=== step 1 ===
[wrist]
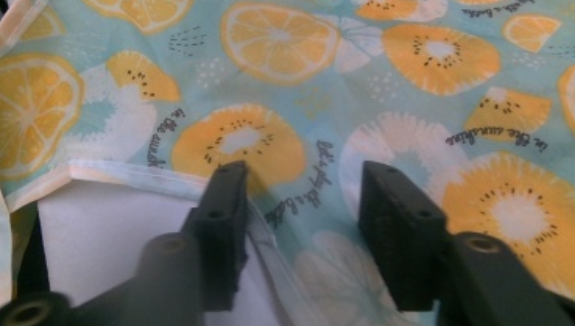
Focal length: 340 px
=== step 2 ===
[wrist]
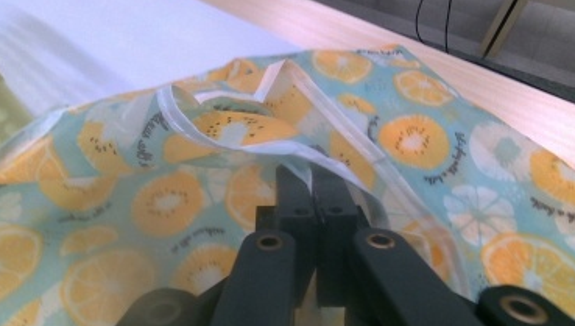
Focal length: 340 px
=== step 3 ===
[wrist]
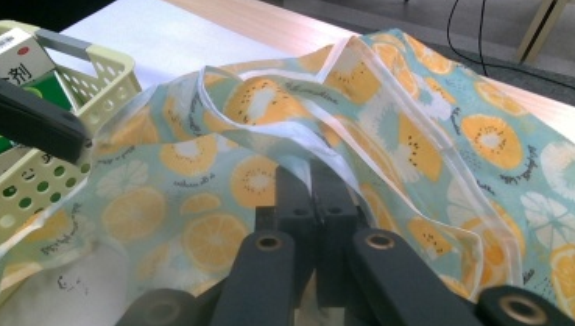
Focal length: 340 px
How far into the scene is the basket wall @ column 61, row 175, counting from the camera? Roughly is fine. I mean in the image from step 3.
0.24 m
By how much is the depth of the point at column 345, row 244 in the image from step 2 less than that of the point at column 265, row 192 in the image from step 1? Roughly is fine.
0.03 m
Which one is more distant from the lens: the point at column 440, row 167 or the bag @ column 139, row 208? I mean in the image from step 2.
The point at column 440, row 167
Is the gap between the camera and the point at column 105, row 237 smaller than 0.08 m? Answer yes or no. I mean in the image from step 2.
No
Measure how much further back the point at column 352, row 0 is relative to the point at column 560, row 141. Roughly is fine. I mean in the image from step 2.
1.34 m
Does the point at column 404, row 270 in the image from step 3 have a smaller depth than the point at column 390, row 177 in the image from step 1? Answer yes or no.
Yes
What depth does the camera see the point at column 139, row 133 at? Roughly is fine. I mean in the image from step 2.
0.16 m
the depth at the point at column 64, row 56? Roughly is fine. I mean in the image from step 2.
0.32 m
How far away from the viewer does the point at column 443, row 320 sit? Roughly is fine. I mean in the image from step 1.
0.07 m
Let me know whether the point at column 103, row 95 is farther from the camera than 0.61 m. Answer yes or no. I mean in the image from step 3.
No
